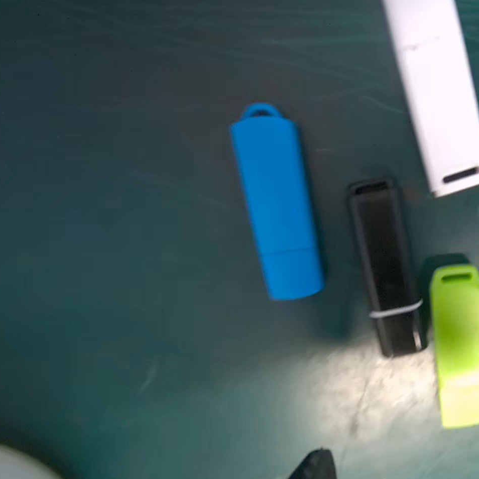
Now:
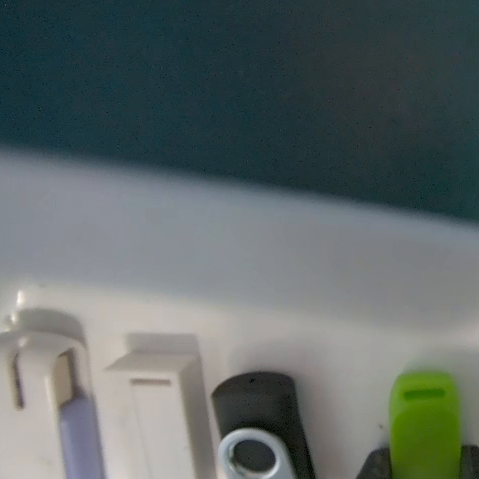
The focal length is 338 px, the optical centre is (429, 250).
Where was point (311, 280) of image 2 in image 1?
out of view
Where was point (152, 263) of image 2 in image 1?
out of view
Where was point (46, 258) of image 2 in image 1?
out of view
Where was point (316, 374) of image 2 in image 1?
out of view
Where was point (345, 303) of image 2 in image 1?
out of view
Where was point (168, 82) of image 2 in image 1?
out of view
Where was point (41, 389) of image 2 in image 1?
out of view
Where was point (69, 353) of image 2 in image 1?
out of view
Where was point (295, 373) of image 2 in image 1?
out of view
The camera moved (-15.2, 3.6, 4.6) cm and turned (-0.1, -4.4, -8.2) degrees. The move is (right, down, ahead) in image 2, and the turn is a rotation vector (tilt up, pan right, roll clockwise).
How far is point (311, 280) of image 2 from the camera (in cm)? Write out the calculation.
Same point in image 1: out of view, so can't triangulate
Depth ≈ 8.6 cm
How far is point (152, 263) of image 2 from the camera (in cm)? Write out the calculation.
Same point in image 1: out of view, so can't triangulate
Depth ≈ 8.6 cm
